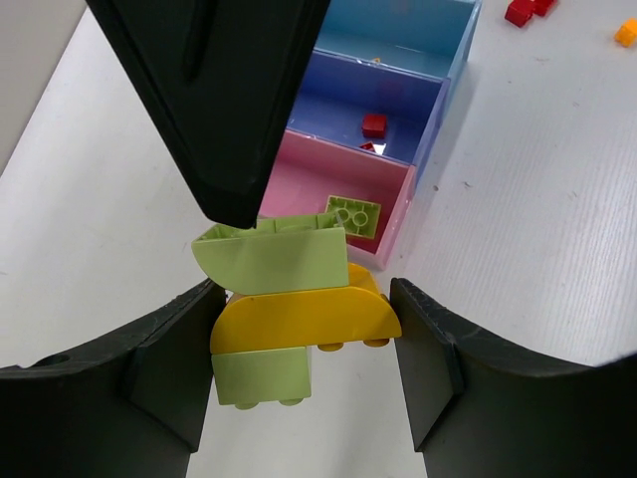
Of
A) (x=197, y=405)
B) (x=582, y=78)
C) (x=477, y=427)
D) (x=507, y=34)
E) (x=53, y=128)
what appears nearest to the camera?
(x=477, y=427)

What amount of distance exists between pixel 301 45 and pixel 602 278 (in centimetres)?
33.4

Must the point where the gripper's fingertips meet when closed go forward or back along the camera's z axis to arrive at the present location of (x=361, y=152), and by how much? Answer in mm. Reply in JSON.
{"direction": "forward", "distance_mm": 153}

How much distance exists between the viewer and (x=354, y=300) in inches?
4.97

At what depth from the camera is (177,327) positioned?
0.332 feet

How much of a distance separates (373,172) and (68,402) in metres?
0.292

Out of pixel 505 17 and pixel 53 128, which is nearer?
pixel 505 17

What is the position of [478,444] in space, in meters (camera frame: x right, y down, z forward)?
(0.028, 0.036, 0.069)

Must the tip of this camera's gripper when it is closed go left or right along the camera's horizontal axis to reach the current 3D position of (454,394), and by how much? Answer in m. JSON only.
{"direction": "right", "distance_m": 0.032}

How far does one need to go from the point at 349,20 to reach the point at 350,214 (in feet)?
0.652

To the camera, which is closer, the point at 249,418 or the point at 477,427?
the point at 477,427

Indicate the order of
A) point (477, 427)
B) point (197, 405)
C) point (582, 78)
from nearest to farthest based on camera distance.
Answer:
point (477, 427) → point (197, 405) → point (582, 78)

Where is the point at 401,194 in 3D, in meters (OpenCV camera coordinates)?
(0.058, -0.036, 0.284)

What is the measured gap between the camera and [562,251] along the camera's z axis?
1.063 feet

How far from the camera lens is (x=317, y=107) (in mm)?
394

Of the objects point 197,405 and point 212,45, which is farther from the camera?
point 197,405

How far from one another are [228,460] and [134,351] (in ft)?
1.043

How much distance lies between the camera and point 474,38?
0.378 meters

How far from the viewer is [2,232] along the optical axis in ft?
1.479

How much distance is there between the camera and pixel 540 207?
0.335 m

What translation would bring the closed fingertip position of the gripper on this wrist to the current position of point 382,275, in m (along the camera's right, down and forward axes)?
(0.061, 0.011, 0.201)

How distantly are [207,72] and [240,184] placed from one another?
2.6 cm

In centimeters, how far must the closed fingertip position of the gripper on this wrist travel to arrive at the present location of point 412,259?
21.7

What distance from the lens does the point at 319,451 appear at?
33.1cm

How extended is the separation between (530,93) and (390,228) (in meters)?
0.207

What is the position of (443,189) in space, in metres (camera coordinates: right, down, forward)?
(0.111, -0.050, 0.355)

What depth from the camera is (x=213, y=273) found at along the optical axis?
4.83 inches
